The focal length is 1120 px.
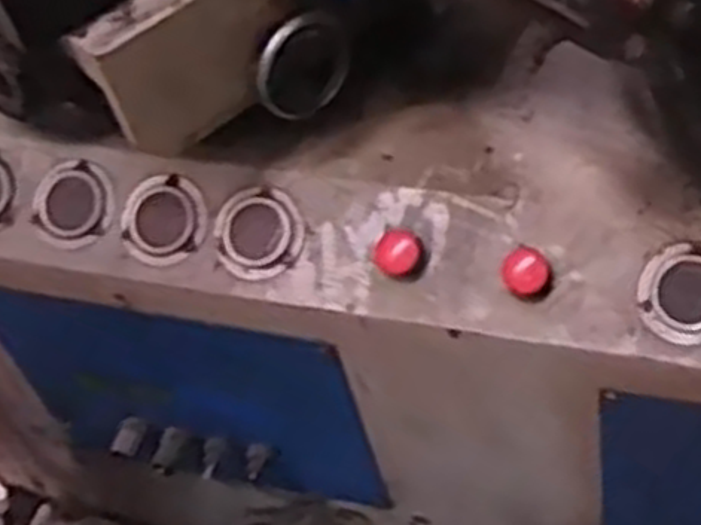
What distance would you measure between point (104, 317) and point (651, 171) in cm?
59.7

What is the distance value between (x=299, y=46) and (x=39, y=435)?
81.1cm

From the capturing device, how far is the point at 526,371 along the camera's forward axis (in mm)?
1028

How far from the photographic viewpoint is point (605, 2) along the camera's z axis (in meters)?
0.75

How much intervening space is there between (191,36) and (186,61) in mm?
24

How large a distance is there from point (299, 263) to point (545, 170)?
24.8 cm

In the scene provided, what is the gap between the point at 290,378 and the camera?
1.19 m

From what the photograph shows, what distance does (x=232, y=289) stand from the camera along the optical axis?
1093mm

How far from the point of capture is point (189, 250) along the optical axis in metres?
1.12

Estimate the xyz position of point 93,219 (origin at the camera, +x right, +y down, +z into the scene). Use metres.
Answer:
(-0.248, -0.041, 1.151)

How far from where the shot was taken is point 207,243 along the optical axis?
1.11 metres

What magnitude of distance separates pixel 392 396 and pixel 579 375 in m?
0.22

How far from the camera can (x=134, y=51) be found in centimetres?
94.6

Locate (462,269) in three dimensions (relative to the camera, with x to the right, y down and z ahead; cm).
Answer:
(10.3, 0.7, 101.4)

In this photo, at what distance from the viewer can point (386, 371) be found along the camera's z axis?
110.3 cm

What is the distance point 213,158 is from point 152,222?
0.288ft

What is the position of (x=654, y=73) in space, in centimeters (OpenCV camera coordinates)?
(25.4, -15.9, 91.8)

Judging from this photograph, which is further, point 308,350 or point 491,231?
point 308,350

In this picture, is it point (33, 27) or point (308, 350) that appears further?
point (308, 350)

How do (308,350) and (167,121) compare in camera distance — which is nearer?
(167,121)

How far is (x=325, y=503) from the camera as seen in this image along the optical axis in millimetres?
1405
